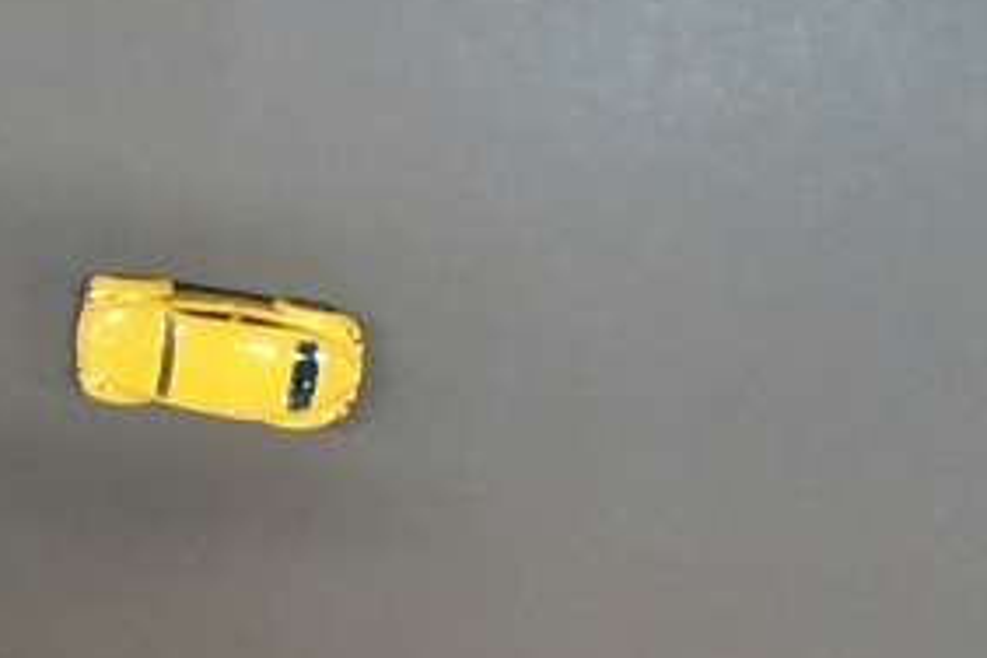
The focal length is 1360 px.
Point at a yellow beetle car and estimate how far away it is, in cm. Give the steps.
Position in the image: (222, 355)
Opposite edges: (74, 332), (365, 376)
Apparent size = √((365 − 74)² + (376 − 332)²) = 294 px
Physical size ≈ 10.6 cm
Depth = focal length × physical size ÷ apparent size = 1360 × 10.6 ÷ 294 = 49.0 cm
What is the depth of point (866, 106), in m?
0.491
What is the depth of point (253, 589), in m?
0.540
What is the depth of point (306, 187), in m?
0.504
